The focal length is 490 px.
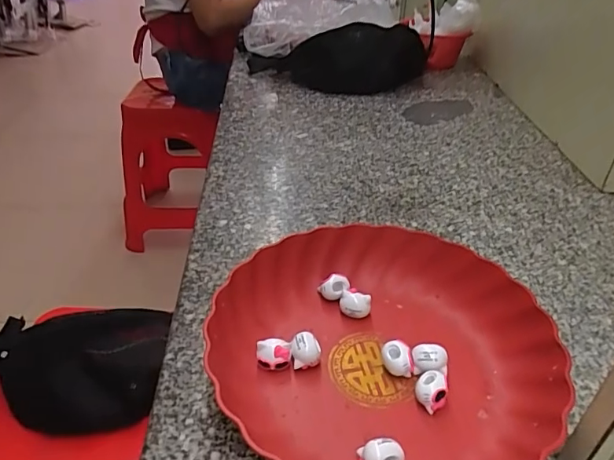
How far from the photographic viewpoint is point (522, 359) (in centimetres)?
35.8

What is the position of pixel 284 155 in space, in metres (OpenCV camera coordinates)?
(-0.031, -0.102, 0.670)

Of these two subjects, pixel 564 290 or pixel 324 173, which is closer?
pixel 564 290

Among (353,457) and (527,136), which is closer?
(353,457)

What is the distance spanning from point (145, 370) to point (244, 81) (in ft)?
1.906

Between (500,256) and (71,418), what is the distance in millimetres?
536

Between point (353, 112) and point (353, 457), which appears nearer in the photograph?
point (353, 457)

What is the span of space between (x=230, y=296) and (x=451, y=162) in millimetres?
423

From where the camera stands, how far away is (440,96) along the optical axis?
2.992 ft

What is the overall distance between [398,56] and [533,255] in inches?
21.97

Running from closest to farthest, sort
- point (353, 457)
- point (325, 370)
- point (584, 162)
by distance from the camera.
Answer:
point (353, 457)
point (325, 370)
point (584, 162)

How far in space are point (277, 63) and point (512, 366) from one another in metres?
0.766

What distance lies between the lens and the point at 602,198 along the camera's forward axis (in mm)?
604

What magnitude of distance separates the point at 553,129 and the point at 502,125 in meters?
0.177

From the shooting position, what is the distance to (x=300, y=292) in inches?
16.89

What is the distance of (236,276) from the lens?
0.382 metres

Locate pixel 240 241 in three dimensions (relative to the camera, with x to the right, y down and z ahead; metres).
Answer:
(-0.070, 0.012, 0.506)

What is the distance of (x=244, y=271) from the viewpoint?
0.393 metres

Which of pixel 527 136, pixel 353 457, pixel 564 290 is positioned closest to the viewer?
pixel 353 457

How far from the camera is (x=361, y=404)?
34.3cm

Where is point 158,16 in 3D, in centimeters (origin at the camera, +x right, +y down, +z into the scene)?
(-43.6, -62.8, 142.7)

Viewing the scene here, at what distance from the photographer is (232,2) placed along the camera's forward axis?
131.8 centimetres

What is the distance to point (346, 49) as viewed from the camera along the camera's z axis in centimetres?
91.2
